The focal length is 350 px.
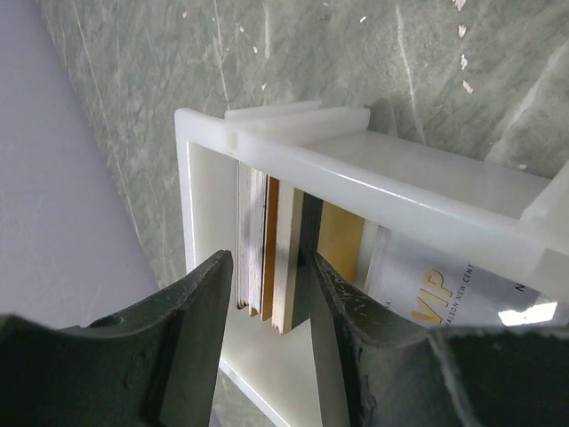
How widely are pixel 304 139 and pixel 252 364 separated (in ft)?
0.33

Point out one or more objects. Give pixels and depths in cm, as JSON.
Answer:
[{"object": "white card printed VIP", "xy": [436, 294], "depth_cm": 14.0}, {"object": "white tray", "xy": [205, 213], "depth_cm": 14.7}]

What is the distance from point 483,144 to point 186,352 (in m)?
0.12

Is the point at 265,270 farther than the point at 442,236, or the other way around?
the point at 265,270

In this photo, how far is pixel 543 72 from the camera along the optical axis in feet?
0.37

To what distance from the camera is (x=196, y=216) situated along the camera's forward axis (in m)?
0.14

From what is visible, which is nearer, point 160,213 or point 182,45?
point 182,45

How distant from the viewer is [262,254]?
14.6 centimetres

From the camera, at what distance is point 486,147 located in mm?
130

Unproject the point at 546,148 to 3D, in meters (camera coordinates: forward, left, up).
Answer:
(0.118, -0.090, 0.023)

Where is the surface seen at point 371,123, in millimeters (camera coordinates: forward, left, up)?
(161, -41, 43)

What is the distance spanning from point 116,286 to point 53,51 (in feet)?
1.05

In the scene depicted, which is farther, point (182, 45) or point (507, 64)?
point (182, 45)

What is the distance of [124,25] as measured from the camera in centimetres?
29.6

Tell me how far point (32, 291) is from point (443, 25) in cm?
43.8

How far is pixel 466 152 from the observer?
0.446 ft

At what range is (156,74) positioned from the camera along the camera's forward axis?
0.28 meters

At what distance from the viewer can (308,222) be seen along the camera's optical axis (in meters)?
0.14
